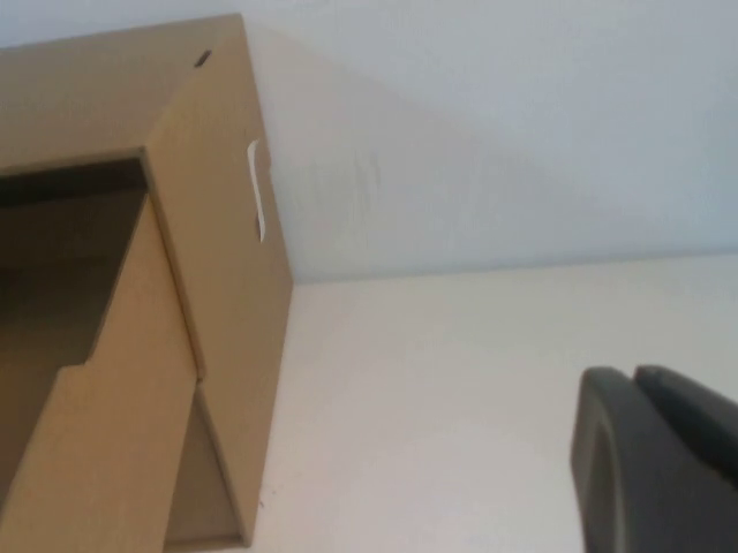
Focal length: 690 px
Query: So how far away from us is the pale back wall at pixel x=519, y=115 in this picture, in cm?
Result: Approximately 64.2 centimeters
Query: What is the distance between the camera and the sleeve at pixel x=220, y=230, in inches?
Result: Approximately 18.3 inches
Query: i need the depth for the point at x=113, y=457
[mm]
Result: Approximately 286 millimeters
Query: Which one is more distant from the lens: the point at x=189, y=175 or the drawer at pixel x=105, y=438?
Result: The point at x=189, y=175
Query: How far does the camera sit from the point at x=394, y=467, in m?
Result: Approximately 0.525 meters
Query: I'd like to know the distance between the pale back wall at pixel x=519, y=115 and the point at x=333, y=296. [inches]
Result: Approximately 10.4 inches
